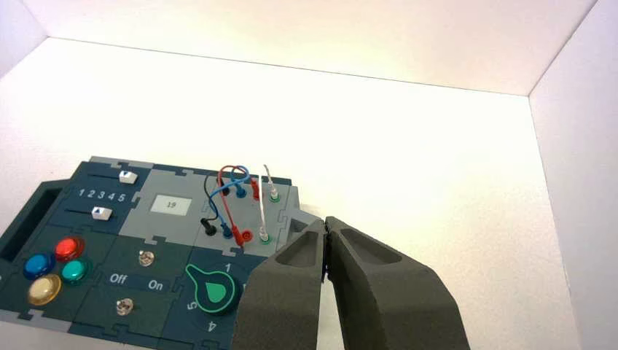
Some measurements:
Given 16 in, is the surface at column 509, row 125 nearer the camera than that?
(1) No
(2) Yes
1
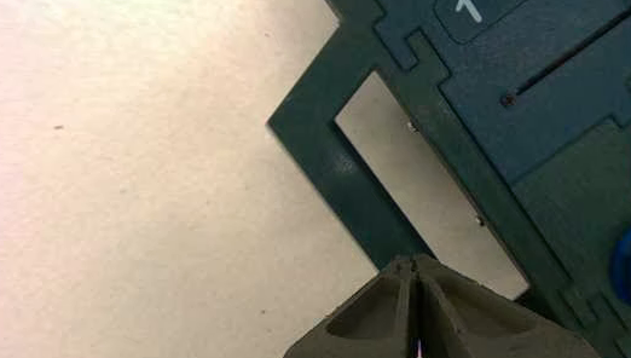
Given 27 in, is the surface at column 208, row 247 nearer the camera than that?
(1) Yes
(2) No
1
